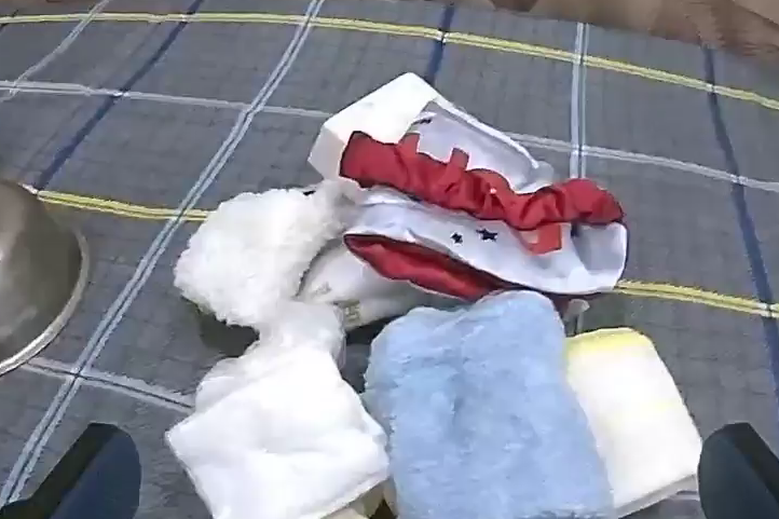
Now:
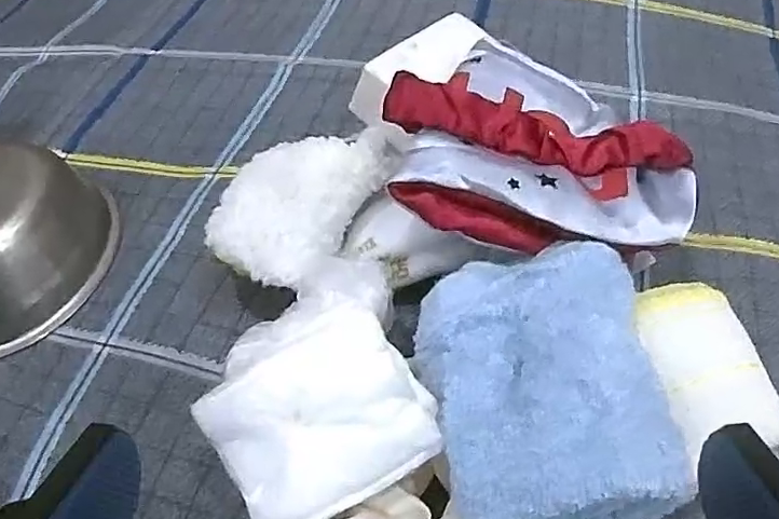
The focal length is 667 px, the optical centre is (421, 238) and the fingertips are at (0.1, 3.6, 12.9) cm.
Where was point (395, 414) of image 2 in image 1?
[348, 443]
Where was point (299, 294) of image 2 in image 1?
[261, 333]
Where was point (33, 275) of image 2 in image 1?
[8, 308]
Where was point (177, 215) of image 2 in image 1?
[144, 255]
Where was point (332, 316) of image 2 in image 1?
[294, 355]
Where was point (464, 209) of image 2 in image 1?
[412, 260]
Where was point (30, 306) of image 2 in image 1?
[5, 337]
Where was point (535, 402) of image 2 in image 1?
[473, 434]
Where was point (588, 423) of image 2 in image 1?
[520, 453]
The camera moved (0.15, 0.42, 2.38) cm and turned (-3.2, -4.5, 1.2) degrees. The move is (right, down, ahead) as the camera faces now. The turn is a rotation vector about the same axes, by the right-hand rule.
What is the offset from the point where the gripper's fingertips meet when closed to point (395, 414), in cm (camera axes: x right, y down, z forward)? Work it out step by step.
Same point in image 1: (348, 443)
Lens distortion: too large to triangulate
Estimated depth ≈ 17.9 cm
Right of the camera ≈ -0.7 cm
Down from the camera ≈ 4.9 cm
Offset = (right, down, depth) - fingertips = (-0.7, 4.9, 17.9) - (0.1, 3.6, 12.9) = (-0.8, 1.3, 5.0) cm
Between the fingers? no
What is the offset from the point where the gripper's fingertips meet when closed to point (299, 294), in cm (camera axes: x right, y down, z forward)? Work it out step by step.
Same point in image 1: (261, 333)
Lens distortion: too large to triangulate
Estimated depth ≈ 22.9 cm
Right of the camera = (x - centre x) × depth / focal length = (299 - 421) × 22.9 / 667 = -4.2 cm
Down from the camera = (y - centre y) × depth / focal length = (294 - 238) × 22.9 / 667 = 1.9 cm
Offset = (right, down, depth) - fingertips = (-4.2, 1.9, 22.9) - (0.1, 3.6, 12.9) = (-4.3, -1.7, 10.0) cm
Between the fingers? no
